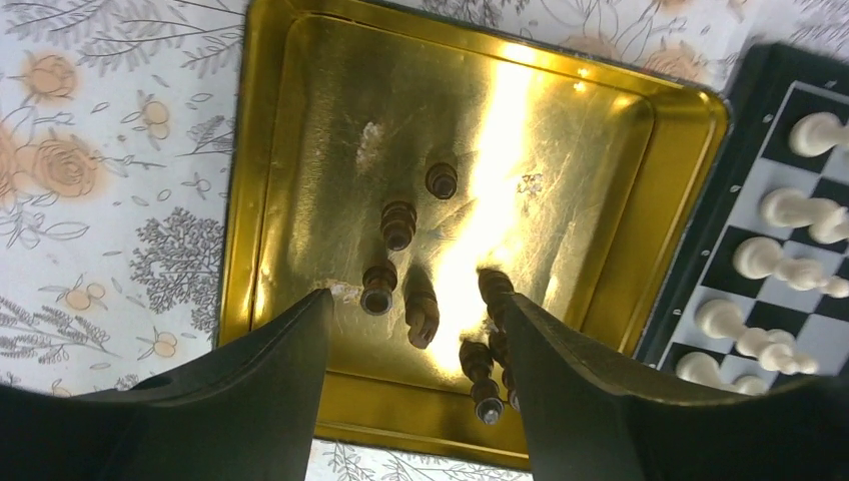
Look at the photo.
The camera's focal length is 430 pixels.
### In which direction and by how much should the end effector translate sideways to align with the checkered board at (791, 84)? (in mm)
From here, 157 mm right.

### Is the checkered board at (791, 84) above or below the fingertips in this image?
In the image, the checkered board at (791, 84) is above the fingertips.

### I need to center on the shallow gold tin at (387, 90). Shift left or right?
Left for the shallow gold tin at (387, 90).

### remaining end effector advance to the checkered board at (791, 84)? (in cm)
Roughly 8.8 cm ahead of the tips.

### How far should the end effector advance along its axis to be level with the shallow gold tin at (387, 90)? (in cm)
Around 9.1 cm forward.

